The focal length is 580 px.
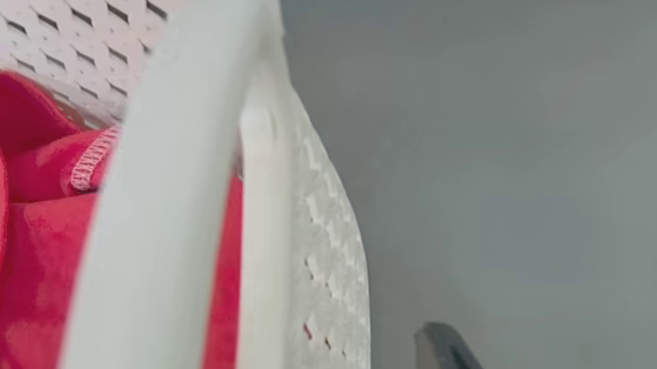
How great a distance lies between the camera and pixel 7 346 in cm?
13.9

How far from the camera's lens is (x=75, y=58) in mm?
166

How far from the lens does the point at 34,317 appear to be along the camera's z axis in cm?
14.3

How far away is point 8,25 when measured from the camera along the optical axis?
161mm

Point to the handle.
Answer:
(152, 288)

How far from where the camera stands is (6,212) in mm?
150
